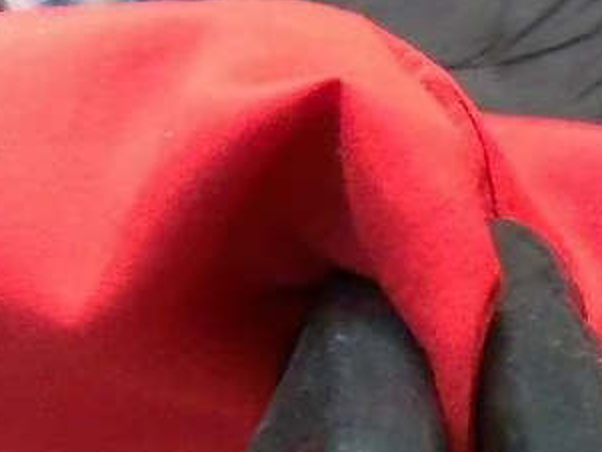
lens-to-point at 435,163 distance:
6.8 centimeters.
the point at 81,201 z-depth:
7.9 centimeters.
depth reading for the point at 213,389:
8.1 centimeters.
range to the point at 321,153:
7.0 centimeters.
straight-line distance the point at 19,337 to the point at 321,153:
3.5 centimeters.
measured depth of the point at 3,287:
7.7 centimeters.
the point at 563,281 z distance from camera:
7.7 centimeters.
